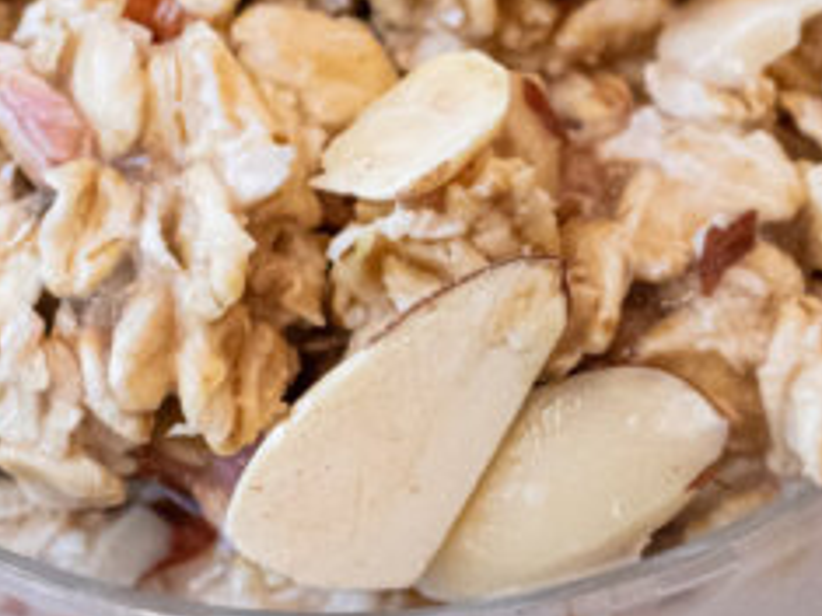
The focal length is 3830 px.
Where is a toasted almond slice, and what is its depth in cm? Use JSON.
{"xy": [400, 435], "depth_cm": 19.7}
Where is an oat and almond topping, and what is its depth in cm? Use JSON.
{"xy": [341, 89], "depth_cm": 20.6}
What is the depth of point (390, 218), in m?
0.20
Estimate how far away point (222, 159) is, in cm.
20.0
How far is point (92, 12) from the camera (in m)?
0.21
